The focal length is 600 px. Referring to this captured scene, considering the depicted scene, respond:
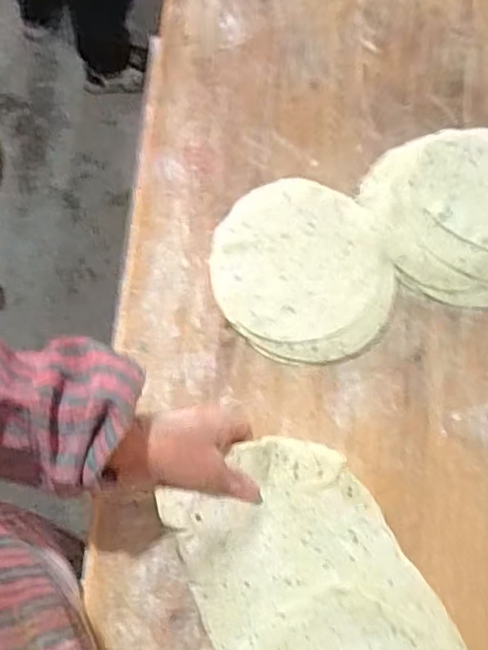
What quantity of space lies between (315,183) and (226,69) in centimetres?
16.6

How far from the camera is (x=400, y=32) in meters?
0.71

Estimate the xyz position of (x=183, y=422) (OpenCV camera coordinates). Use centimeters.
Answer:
(-4.4, 7.5, 43.4)

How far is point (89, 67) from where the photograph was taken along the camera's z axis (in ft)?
6.08

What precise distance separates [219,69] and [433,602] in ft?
1.82

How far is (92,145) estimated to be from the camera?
1796 millimetres

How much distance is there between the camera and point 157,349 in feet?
1.79

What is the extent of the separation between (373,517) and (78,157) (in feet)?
5.02

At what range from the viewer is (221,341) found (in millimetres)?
554

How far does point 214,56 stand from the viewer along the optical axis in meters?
0.70

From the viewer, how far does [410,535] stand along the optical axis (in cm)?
48.3

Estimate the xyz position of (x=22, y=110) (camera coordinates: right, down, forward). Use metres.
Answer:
(-0.626, -0.566, 1.861)

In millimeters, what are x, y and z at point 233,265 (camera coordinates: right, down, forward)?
(-11, -46, 576)

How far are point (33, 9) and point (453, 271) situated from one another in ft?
5.72

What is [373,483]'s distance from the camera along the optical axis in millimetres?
502

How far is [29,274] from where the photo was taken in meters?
1.62

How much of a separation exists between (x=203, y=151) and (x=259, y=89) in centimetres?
9.3
